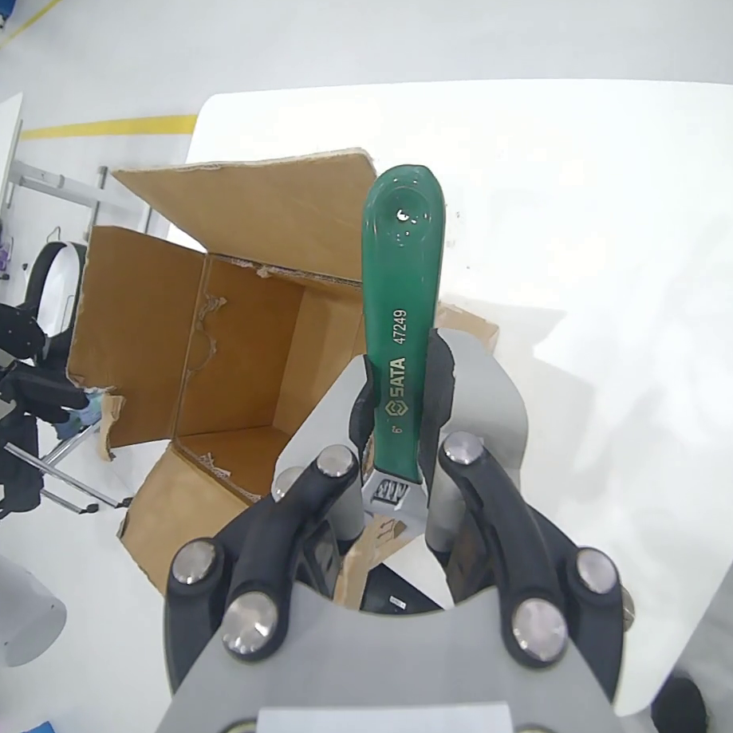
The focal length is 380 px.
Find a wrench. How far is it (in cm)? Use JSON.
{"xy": [403, 274], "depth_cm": 10.0}
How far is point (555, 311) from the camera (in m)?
0.382
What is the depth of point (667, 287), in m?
0.330
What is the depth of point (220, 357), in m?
0.478
